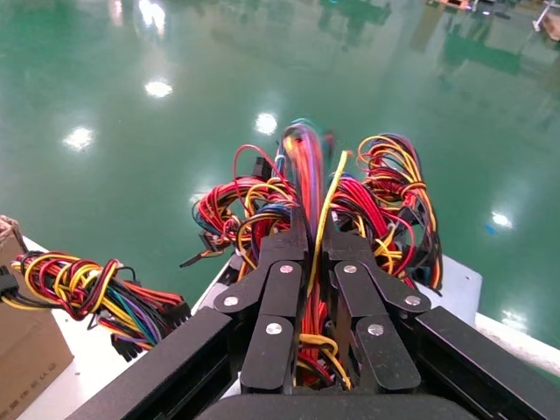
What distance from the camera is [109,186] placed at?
165.0 centimetres

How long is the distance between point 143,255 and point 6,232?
1.111 meters

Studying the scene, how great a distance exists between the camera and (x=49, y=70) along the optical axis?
2.208m

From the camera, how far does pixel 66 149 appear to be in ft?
5.801

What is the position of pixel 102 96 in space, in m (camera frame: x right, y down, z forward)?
(-0.975, -0.624, 2.113)

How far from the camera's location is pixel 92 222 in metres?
1.497

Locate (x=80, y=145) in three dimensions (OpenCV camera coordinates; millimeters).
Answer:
(-939, -302, 1803)

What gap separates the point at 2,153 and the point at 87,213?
536 millimetres

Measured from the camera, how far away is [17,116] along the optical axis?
73.71 inches

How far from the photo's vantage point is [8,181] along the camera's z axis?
1568mm

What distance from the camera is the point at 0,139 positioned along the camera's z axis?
5.714ft

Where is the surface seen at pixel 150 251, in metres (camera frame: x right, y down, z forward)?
(-0.490, 0.158, 1.454)

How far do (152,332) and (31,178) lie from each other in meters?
1.684

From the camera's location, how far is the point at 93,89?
7.033ft

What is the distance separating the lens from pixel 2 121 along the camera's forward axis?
1.833 metres
